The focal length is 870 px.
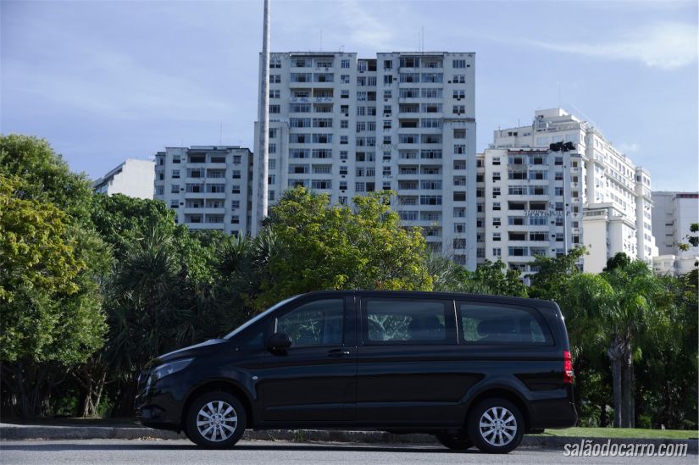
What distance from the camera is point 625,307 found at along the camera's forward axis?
109ft

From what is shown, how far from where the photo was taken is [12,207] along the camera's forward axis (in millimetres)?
23312

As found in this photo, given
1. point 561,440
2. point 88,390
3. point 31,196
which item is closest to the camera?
point 561,440

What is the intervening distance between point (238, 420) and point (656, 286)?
25715 millimetres

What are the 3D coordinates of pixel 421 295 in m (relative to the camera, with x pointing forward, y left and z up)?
(11.18, -0.92, -0.80)

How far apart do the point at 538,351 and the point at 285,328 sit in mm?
3253

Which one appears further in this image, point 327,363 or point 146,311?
point 146,311

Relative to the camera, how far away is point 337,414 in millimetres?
10602

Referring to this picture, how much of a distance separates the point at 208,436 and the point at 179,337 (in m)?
18.6

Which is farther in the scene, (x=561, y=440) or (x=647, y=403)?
(x=647, y=403)

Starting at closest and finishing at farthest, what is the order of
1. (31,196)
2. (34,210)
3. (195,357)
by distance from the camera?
(195,357)
(34,210)
(31,196)

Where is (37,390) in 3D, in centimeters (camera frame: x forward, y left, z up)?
(3316, 1185, -602)

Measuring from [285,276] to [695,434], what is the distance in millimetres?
11215

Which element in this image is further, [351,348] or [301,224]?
[301,224]

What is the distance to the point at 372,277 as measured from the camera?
79.2 ft

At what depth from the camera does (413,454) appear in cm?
1059

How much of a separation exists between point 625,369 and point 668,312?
407 cm

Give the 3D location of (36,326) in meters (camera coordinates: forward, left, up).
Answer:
(26.45, 9.51, -2.85)

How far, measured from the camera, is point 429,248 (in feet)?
94.2

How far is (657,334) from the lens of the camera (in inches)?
1294

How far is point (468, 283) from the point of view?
39.0 m

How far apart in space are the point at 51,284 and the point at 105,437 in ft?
46.6

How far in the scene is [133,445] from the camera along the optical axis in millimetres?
11375
